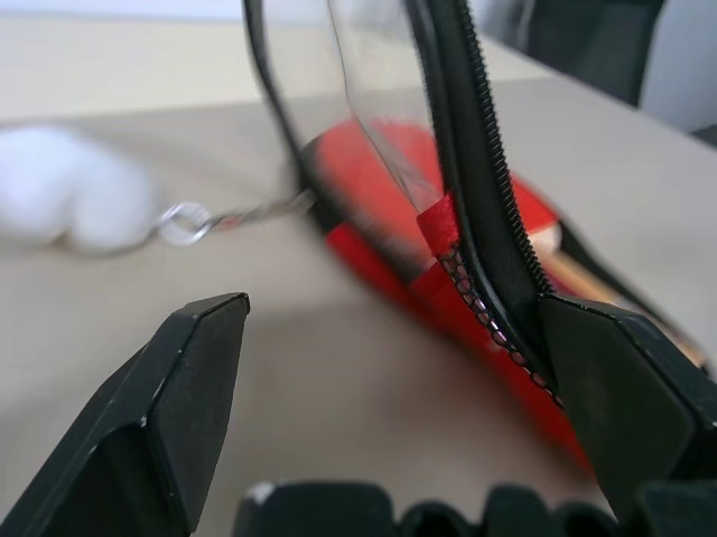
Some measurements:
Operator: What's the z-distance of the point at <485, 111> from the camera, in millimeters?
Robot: about 91 millimeters
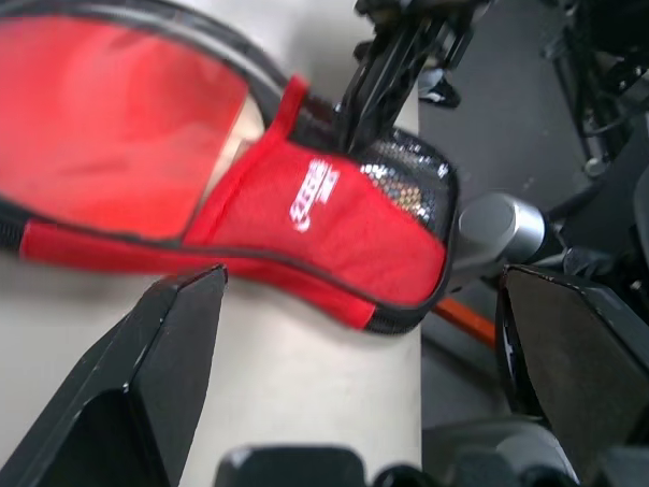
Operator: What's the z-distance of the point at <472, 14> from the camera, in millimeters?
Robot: about 225 millimeters
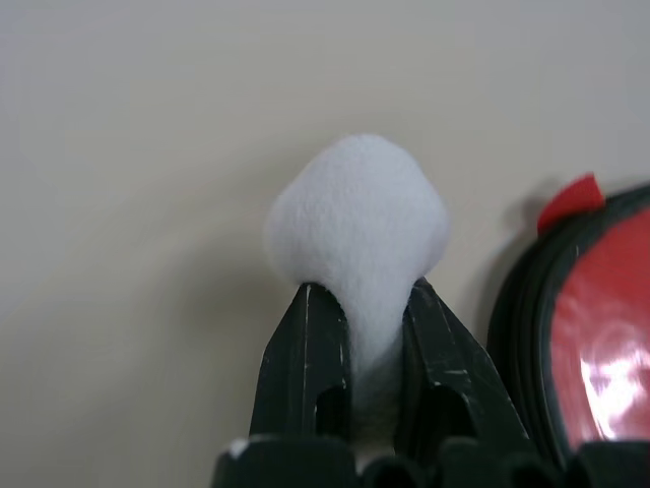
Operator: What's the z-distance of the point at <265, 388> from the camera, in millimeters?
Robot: about 61 millimeters
